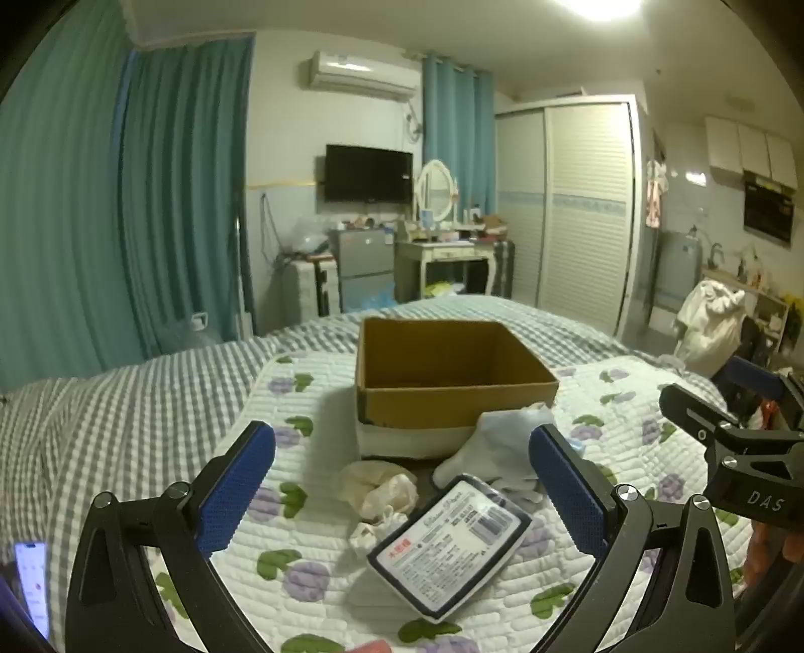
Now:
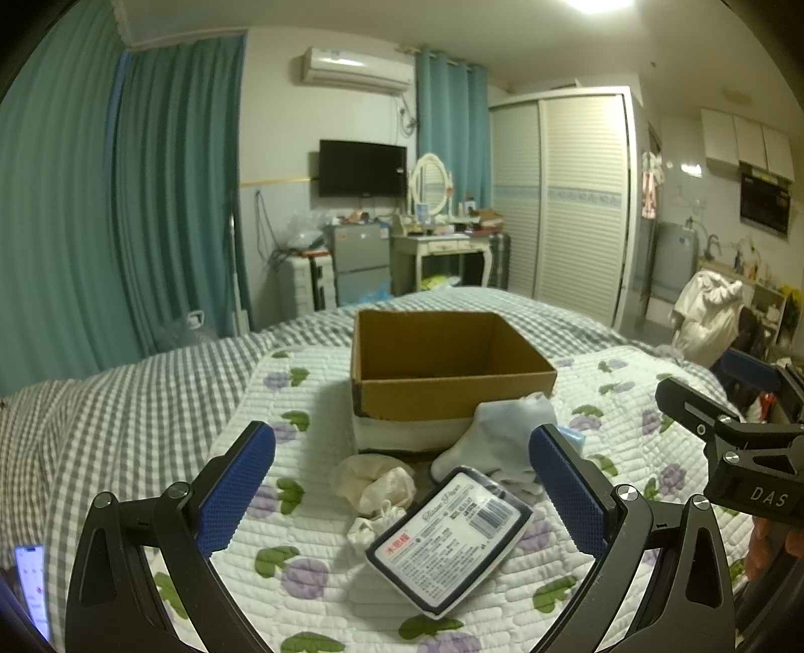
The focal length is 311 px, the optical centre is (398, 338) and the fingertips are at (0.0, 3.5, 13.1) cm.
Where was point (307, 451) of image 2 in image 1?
[310, 456]
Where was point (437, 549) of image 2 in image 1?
[438, 554]
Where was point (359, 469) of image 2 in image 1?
[361, 475]
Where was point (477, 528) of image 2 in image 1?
[477, 534]
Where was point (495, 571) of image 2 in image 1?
[495, 577]
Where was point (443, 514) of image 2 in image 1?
[445, 521]
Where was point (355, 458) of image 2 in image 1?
[357, 464]
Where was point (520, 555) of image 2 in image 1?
[519, 561]
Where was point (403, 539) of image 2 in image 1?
[405, 544]
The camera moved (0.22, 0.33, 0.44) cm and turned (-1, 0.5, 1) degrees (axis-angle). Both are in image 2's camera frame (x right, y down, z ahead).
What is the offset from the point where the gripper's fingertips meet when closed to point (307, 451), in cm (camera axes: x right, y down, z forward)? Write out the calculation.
Same point in image 1: (310, 456)
Lens distortion: small
Corrected for the turn = (310, 456) rotated by (1, -0.5, -1) degrees = (310, 452)
Shift in x = 310 − 307 = 3 px, too small to triangulate
Depth by eye ≈ 33.0 cm
Right of the camera ≈ -10.5 cm
Down from the camera ≈ 13.1 cm
Offset = (right, down, depth) − fingertips = (-10.5, 13.1, 33.0) − (0.0, 3.5, 13.1) = (-10.5, 9.6, 19.9) cm
Between the fingers? no
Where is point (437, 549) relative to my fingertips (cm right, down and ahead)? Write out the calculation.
Same point in image 1: (438, 554)
Lens distortion: too large to triangulate
Depth by eye ≈ 18.7 cm
Right of the camera ≈ 2.9 cm
Down from the camera ≈ 15.4 cm
Offset = (right, down, depth) − fingertips = (2.9, 15.4, 18.7) − (0.0, 3.5, 13.1) = (2.9, 11.9, 5.6) cm
Between the fingers? no
